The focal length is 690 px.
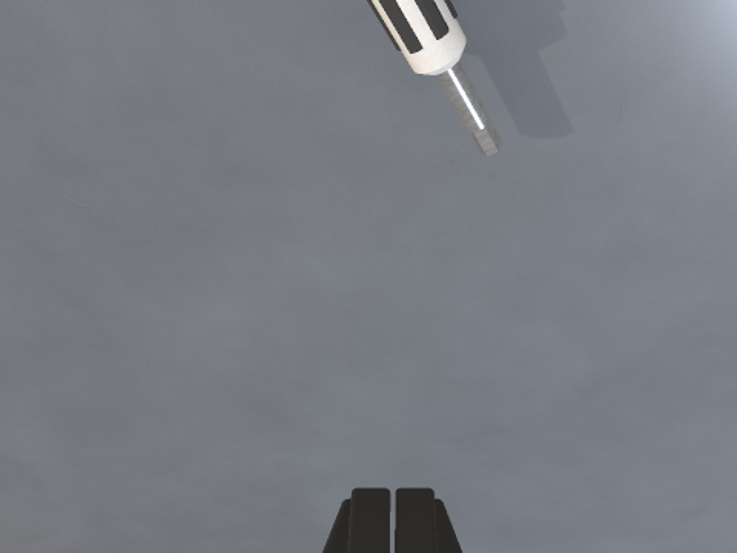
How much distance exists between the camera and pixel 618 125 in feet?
0.680

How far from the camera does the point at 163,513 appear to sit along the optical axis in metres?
0.418

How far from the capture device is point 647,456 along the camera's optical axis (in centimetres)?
34.1

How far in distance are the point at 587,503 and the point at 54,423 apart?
11.21 inches

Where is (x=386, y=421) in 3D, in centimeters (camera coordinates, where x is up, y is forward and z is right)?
(-7.0, 33.2, 0.9)

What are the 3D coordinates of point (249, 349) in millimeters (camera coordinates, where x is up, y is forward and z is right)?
(-31, 299, -51)

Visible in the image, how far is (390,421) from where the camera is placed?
0.332 meters

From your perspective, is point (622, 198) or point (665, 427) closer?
point (622, 198)

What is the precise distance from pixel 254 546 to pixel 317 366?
19.9 centimetres

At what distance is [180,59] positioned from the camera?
20.4 cm

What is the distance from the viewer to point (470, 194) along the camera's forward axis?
23.1 cm

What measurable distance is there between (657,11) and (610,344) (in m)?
0.143

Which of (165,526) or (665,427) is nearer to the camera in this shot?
(665,427)

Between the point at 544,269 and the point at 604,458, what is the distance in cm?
14.3

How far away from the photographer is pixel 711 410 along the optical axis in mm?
309

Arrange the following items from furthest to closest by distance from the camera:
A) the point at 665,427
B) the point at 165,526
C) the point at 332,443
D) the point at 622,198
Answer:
the point at 165,526 > the point at 332,443 > the point at 665,427 > the point at 622,198

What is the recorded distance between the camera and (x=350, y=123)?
215mm

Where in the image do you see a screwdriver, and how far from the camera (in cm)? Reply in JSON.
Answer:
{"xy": [438, 54], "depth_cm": 17.8}
